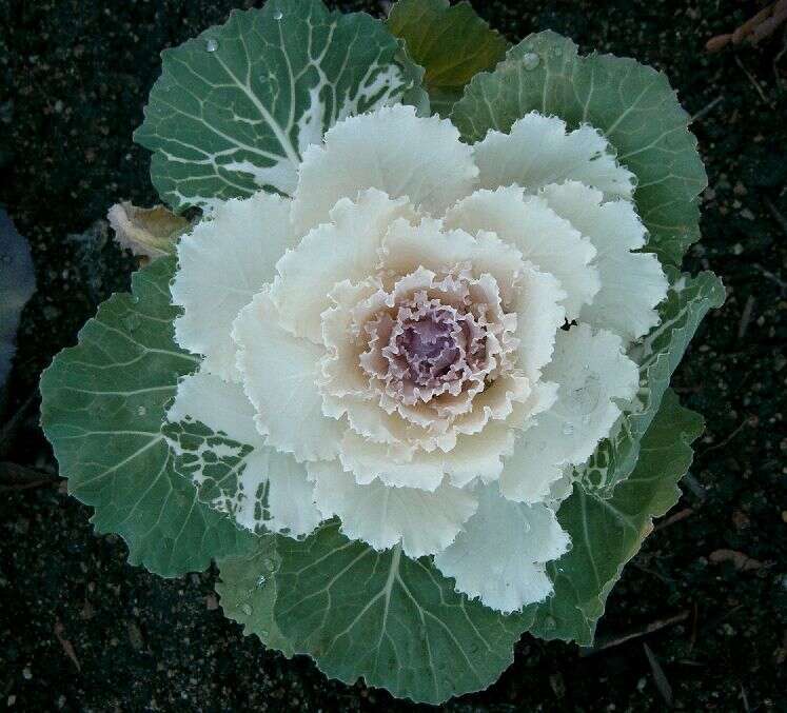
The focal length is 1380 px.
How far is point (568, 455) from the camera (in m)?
0.54
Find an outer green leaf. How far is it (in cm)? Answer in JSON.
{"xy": [377, 616], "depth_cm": 63.2}
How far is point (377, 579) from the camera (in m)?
0.64
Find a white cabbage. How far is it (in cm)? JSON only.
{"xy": [421, 337], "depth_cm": 54.0}
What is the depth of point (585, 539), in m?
0.62
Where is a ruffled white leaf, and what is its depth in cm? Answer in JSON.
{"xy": [227, 273], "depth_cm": 55.8}
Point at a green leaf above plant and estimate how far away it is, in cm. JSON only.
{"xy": [607, 111], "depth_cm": 58.7}
